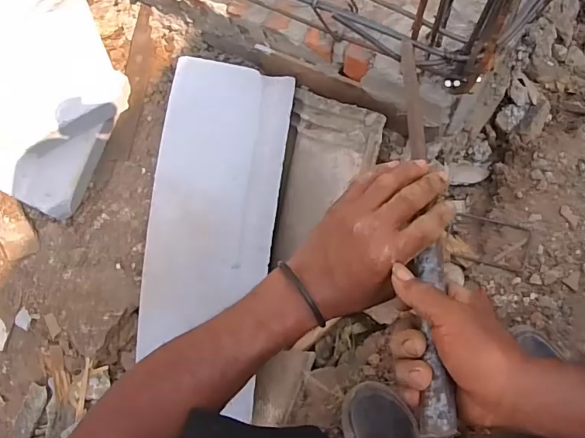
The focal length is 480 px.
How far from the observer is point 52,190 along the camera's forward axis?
69.9 centimetres

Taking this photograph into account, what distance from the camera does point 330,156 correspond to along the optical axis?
0.743 meters

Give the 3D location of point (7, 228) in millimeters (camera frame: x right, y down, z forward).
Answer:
(-527, 25, 765)

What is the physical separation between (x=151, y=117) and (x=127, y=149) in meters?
0.071

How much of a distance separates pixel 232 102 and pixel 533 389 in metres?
0.601

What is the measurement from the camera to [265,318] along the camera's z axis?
37.0cm

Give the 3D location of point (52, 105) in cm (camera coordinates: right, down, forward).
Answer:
(-36.9, -16.3, 64.3)

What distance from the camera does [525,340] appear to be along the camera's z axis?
1.977 feet

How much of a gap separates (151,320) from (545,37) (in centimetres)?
86.7

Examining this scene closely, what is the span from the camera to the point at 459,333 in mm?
292

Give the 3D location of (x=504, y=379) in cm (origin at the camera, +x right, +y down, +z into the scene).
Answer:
(13.5, 10.7, 27.6)

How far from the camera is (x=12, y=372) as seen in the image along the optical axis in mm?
808

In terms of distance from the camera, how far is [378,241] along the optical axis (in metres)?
0.349

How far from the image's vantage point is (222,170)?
0.728 m

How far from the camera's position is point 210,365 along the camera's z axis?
358mm
